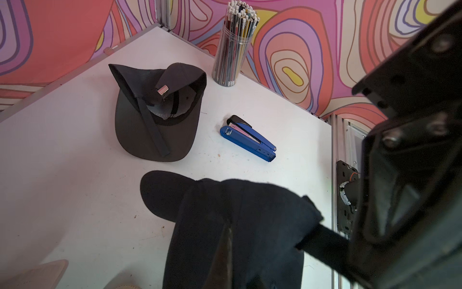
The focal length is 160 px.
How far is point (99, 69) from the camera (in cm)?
41.3
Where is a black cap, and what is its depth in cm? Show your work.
Pixel: (145, 109)
Opposite edges: (115, 113), (199, 111)
Span in the image = sqrt((199 - 115)^2 + (113 - 111)^2) = 84 px
True span ≈ 17.3 cm
Depth = focal length * true span / span in the image = 160 * 17.3 / 84 = 33.0 cm
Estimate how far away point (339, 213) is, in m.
0.409
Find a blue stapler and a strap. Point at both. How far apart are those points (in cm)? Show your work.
Blue stapler: pixel (239, 133), depth ≈ 41.2 cm
Strap: pixel (154, 134), depth ≈ 34.8 cm
Offset in the image plane ≈ 18.6 cm
Depth offset = 41.2 - 34.8 = 6.4 cm
Distance = sqrt(offset in the image plane^2 + depth offset^2) = sqrt(18.6^2 + 6.4^2) = 19.7 cm
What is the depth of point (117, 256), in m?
0.257
